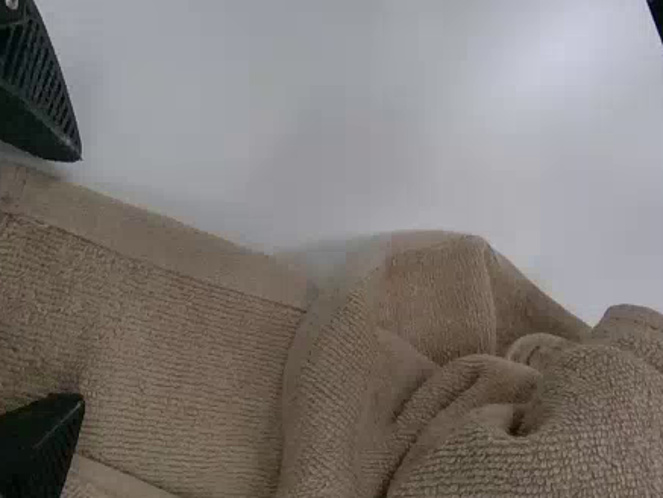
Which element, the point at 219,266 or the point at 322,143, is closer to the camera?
the point at 219,266

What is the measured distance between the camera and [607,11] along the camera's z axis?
0.446 meters

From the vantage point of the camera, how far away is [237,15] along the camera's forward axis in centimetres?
23.7

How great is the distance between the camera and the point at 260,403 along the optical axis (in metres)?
0.222

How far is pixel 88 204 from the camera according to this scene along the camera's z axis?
0.623 feet

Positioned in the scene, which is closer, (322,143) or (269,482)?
(269,482)

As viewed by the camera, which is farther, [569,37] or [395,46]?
[569,37]

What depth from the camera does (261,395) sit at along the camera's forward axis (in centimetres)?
22.3

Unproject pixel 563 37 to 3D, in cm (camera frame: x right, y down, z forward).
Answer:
(15.2, -13.9, 40.4)

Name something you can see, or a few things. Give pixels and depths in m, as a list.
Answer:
- towel (160,324): 0.201 m

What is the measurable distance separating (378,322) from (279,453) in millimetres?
71

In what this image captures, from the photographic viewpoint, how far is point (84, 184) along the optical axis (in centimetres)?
19.4

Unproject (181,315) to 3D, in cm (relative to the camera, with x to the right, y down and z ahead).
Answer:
(-5.3, 2.3, 20.7)

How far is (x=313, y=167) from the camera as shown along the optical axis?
0.259 m

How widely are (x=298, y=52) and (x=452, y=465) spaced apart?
6.90 inches

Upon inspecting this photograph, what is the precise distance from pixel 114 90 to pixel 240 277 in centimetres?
7.8

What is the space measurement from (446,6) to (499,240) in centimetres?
13.0

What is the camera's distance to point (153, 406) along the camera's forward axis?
19.8 cm
